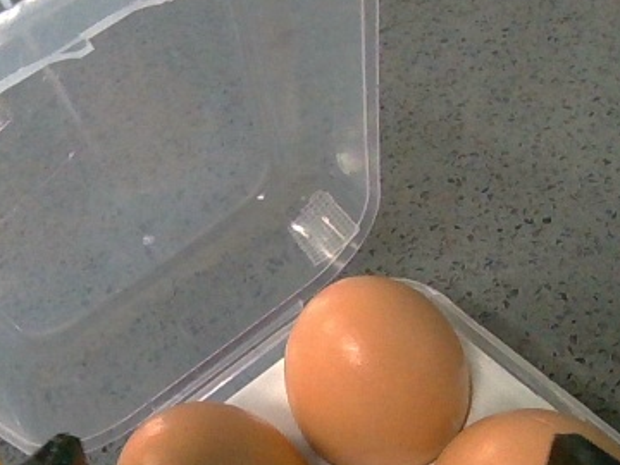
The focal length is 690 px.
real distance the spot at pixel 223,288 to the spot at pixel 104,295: 4.4 centimetres.
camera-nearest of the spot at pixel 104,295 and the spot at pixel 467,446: The spot at pixel 467,446.
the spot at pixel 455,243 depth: 22.8 centimetres.
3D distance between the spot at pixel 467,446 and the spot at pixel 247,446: 4.1 centimetres.
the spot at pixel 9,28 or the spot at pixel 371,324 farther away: The spot at pixel 371,324.
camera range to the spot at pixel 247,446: 13.0 centimetres.
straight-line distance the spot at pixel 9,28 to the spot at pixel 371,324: 8.3 centimetres.
